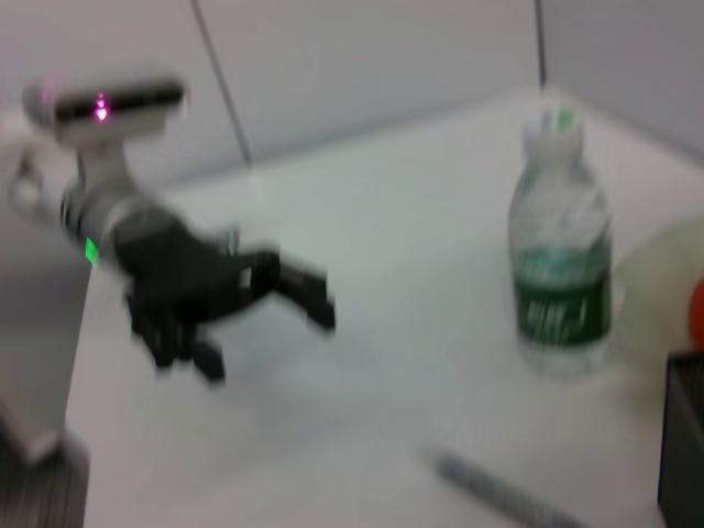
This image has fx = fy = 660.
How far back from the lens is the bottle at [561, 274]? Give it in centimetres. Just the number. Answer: 39.3
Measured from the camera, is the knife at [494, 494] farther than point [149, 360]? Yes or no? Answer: no
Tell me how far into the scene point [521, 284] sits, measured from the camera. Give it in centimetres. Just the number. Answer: 41.5
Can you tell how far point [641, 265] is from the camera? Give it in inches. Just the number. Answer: 17.6
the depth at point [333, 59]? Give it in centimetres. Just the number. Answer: 82.3
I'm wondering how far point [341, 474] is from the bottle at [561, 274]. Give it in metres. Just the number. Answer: 0.182
